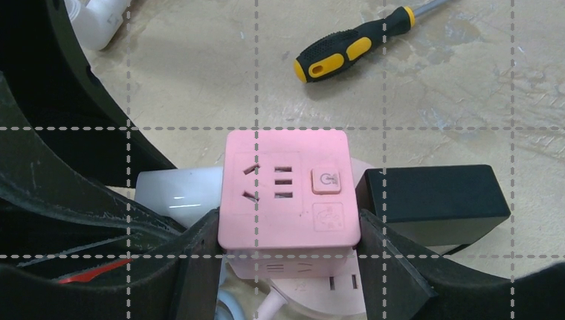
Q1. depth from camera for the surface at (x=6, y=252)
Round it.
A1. 11 centimeters

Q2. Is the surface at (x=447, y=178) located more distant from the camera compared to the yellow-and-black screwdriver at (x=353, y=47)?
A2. No

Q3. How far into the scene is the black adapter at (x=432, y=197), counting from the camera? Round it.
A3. 15 centimeters

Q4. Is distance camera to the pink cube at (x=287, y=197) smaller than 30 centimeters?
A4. Yes

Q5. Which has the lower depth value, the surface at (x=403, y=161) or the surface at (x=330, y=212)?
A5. The surface at (x=330, y=212)

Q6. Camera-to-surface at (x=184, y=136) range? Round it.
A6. 30 centimeters

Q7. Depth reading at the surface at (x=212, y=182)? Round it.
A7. 16 centimeters

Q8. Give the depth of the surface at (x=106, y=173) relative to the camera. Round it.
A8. 16 centimeters

